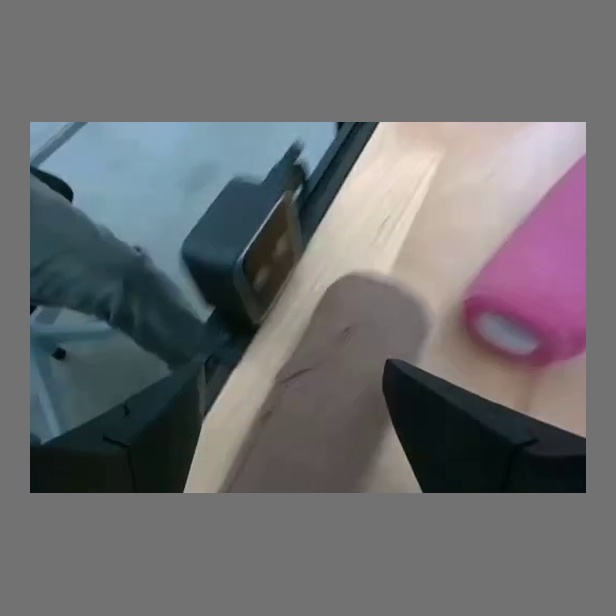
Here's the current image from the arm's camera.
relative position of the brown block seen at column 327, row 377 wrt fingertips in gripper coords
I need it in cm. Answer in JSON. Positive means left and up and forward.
{"left_cm": -1.6, "up_cm": -1.5, "forward_cm": 2.4}
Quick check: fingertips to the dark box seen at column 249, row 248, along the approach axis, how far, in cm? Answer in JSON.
{"answer_cm": 2.9}
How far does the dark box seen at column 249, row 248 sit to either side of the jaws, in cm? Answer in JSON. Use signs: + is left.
{"left_cm": 1.5}
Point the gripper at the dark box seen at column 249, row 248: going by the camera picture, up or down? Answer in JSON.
{"answer": "up"}
